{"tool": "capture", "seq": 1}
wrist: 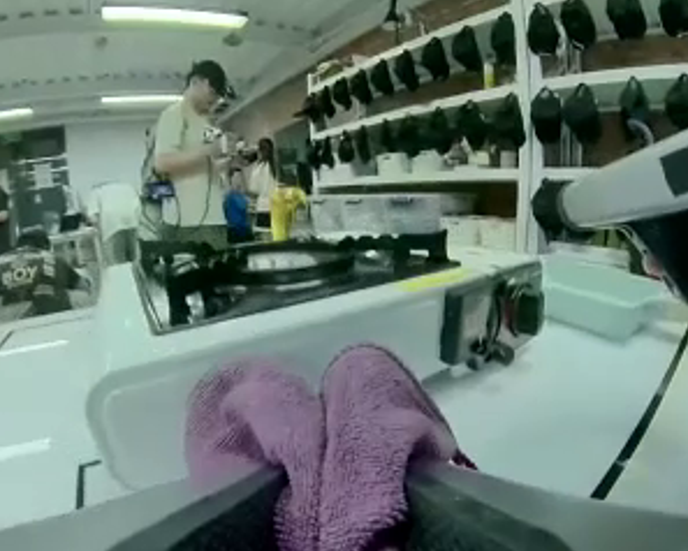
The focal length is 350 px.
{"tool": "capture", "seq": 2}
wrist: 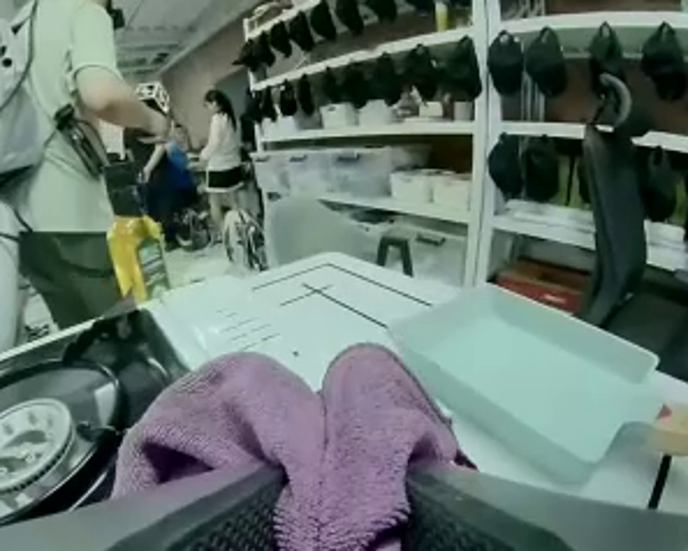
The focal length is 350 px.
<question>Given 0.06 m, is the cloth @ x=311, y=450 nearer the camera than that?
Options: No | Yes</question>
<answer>No</answer>
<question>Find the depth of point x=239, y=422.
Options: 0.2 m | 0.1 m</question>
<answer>0.1 m</answer>
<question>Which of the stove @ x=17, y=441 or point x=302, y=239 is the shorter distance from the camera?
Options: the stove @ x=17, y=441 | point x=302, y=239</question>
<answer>the stove @ x=17, y=441</answer>
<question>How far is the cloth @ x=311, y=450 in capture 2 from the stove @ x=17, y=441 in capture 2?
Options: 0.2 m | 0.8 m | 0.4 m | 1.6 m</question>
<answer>0.2 m</answer>
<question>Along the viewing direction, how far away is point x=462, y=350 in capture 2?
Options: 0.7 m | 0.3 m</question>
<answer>0.3 m</answer>
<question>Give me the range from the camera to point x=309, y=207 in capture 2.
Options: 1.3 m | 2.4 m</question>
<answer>1.3 m</answer>
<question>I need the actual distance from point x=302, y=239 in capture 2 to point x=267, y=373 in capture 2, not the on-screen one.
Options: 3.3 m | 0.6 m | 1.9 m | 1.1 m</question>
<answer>1.1 m</answer>
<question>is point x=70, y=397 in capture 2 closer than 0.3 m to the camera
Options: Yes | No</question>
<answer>Yes</answer>
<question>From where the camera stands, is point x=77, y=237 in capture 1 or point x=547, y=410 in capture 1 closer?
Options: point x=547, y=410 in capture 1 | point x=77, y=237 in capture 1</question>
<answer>point x=547, y=410 in capture 1</answer>
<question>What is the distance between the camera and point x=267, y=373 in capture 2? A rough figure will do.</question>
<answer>0.1 m</answer>
